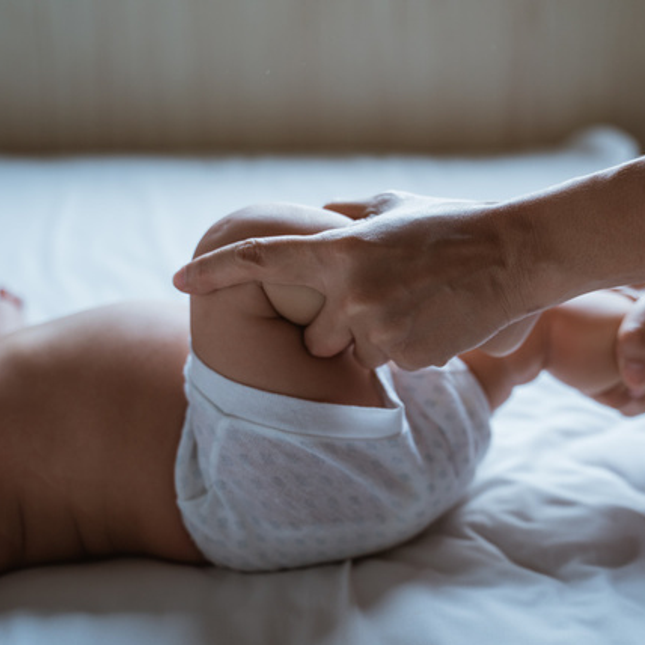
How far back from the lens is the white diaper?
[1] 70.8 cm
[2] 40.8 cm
[1]
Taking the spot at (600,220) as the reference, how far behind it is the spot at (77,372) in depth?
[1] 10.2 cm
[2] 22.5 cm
[1]
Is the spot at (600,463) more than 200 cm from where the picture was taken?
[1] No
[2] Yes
[1]
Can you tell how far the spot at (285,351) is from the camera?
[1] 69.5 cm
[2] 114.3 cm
[1]
